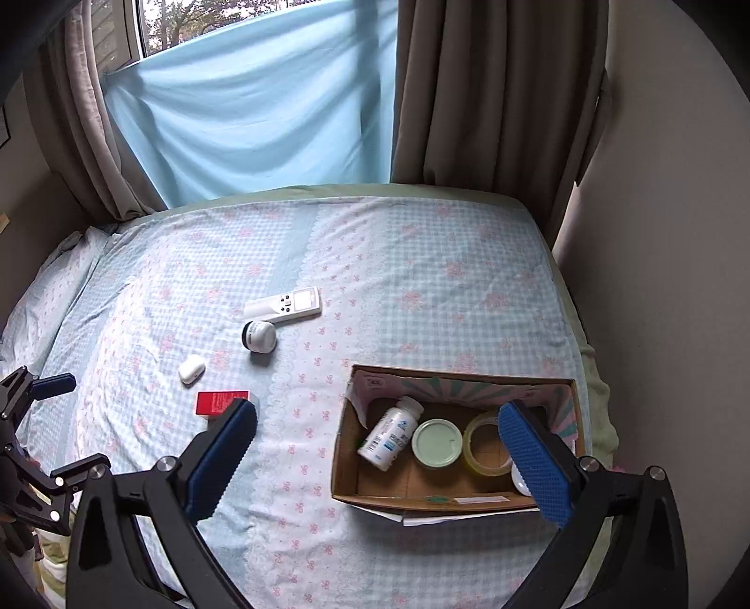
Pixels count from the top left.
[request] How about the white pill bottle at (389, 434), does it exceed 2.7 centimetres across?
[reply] yes
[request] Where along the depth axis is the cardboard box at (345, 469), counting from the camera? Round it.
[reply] around 32 centimetres
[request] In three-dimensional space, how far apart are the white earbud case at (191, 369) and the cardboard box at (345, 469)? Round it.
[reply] around 35 centimetres
